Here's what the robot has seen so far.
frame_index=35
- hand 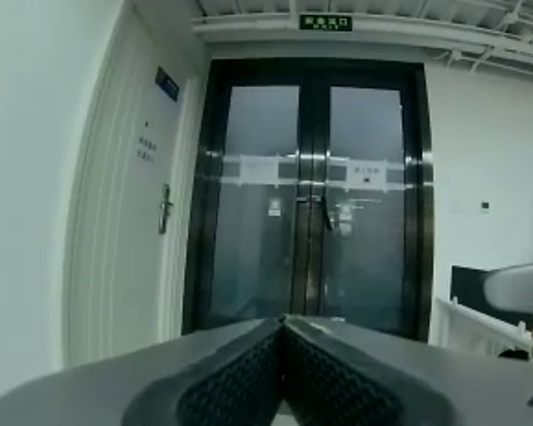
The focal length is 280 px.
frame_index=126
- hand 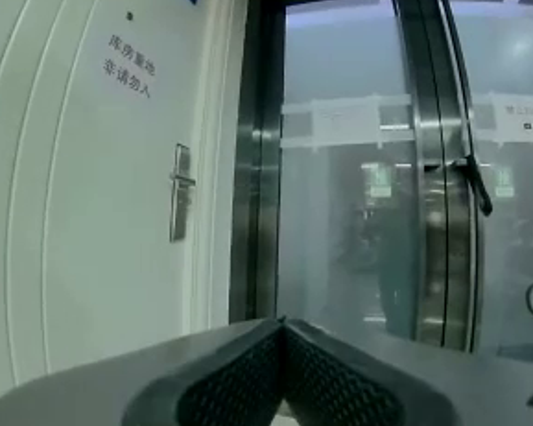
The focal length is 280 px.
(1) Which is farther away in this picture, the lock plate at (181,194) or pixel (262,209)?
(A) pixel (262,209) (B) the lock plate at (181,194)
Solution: (A) pixel (262,209)
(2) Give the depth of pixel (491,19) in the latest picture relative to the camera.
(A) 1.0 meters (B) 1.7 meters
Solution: (A) 1.0 meters
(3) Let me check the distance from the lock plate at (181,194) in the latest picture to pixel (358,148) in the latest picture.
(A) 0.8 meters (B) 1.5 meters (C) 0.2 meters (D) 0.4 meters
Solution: (A) 0.8 meters
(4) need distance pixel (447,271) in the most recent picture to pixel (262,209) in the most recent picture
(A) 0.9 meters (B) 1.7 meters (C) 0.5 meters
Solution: (A) 0.9 meters
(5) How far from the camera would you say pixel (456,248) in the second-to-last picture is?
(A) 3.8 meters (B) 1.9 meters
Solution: (B) 1.9 meters
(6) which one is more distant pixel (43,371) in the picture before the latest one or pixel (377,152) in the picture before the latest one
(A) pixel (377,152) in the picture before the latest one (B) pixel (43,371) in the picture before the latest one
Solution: (A) pixel (377,152) in the picture before the latest one
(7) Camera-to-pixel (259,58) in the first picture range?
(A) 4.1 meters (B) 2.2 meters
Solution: (B) 2.2 meters
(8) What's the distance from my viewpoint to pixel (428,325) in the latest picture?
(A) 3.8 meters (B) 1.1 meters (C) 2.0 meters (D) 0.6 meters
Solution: (B) 1.1 meters
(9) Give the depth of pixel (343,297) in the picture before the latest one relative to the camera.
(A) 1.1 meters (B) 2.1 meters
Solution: (B) 2.1 meters
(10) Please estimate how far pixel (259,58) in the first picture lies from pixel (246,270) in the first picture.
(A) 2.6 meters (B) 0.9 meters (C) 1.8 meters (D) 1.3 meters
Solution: (C) 1.8 meters
